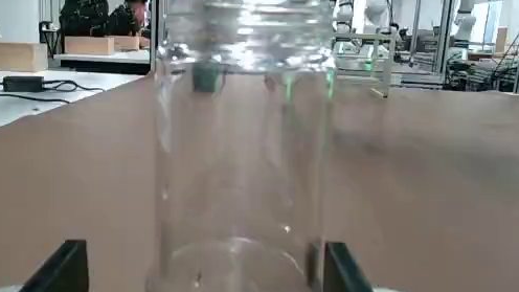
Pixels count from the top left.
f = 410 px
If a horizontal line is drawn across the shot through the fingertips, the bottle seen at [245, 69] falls above it.
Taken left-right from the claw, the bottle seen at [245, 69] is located 1.3 cm right.
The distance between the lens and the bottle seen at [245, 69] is 10.5 cm.
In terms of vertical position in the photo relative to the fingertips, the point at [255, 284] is further down.
